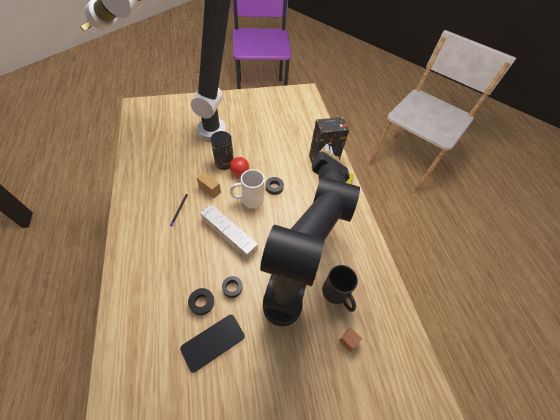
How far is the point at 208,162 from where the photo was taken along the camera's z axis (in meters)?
1.050

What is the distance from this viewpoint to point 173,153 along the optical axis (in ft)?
3.494

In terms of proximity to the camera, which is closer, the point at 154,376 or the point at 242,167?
the point at 154,376

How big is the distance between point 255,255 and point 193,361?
306 mm

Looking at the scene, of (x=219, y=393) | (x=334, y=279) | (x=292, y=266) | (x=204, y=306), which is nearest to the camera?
(x=292, y=266)

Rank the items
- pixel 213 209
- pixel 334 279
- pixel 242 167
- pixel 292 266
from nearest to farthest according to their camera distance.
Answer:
pixel 292 266 → pixel 334 279 → pixel 213 209 → pixel 242 167

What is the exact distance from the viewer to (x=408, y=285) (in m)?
1.799

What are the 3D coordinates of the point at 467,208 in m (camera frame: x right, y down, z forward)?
(1.325, -0.013, 2.145)

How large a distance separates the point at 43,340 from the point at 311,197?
157.2 cm

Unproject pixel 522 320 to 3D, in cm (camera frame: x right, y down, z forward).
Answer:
(137.5, 63.0, 172.3)

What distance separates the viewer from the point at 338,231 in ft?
3.042

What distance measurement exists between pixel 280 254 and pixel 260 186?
45.0 centimetres

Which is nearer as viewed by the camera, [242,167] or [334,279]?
[334,279]

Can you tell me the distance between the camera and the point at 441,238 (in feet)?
6.545

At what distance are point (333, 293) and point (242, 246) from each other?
0.895ft

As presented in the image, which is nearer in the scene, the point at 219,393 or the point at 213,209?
the point at 219,393

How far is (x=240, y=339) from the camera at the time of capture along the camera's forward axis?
2.406 feet

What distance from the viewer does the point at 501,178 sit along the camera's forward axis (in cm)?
231.9

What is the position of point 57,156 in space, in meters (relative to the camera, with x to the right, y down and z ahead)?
(-1.619, -0.386, 2.187)

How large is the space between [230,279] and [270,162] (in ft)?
1.474

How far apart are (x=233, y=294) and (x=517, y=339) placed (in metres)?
1.743

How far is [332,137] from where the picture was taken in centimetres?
95.5

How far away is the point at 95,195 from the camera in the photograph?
2022 millimetres
